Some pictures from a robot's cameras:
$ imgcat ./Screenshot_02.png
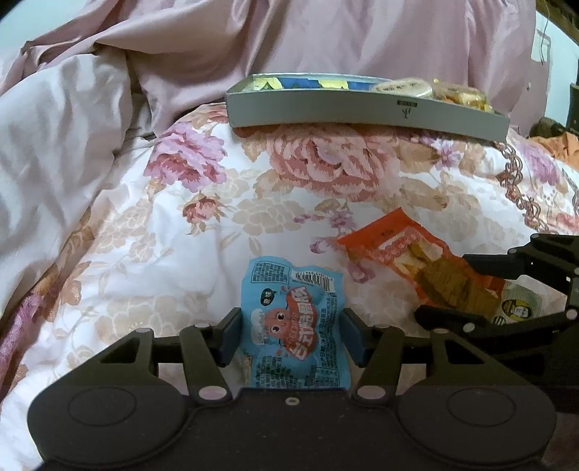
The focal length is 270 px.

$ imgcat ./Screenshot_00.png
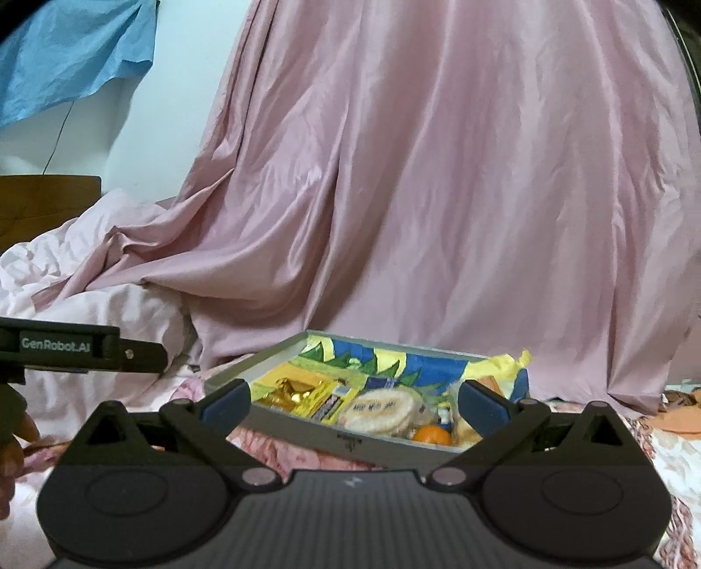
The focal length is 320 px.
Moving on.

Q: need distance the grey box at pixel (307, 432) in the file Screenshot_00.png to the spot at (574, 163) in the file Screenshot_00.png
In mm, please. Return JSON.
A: {"answer_mm": 561}
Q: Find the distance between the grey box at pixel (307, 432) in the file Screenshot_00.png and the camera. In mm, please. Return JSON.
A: {"answer_mm": 280}
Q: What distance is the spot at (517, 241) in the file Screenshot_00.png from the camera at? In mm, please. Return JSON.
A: {"answer_mm": 478}
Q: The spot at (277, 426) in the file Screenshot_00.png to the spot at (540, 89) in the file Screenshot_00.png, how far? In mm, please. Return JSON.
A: {"answer_mm": 624}
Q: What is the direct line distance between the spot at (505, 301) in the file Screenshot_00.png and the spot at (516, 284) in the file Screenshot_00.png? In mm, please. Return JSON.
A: {"answer_mm": 36}
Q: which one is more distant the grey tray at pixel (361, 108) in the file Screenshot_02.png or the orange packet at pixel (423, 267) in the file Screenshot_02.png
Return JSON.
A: {"answer": "grey tray"}
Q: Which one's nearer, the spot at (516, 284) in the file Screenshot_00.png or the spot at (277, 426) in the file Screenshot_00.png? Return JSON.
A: {"answer": "spot at (277, 426) in the file Screenshot_00.png"}
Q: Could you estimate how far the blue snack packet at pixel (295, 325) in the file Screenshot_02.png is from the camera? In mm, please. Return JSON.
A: {"answer_mm": 138}
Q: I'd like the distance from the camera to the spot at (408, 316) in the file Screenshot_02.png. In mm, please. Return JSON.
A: {"answer_mm": 165}
